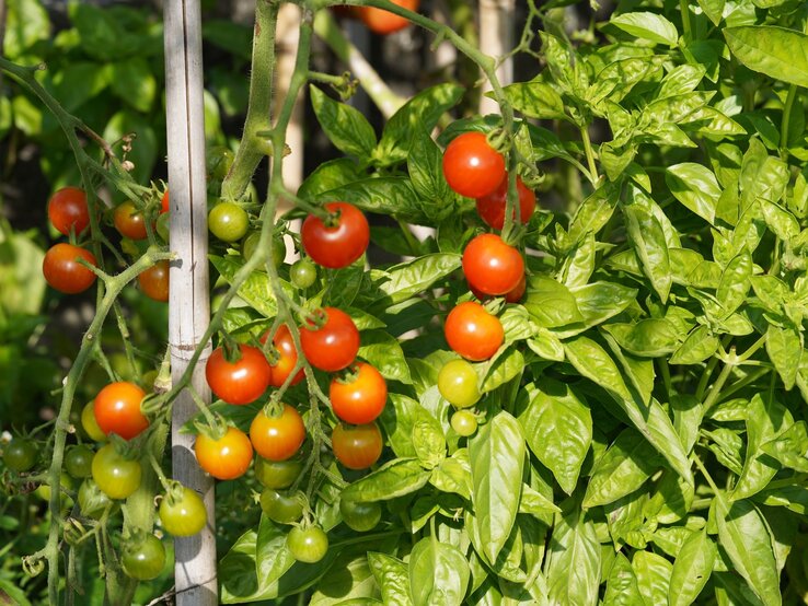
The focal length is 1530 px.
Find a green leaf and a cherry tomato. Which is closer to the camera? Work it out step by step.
Green leaf: at (496, 479), depth ≈ 71.6 cm
Cherry tomato: at (336, 235), depth ≈ 63.9 cm
Depths: 63.9 < 71.6
Closer: cherry tomato
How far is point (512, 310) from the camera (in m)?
0.723
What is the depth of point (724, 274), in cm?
75.1
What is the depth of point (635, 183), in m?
0.782
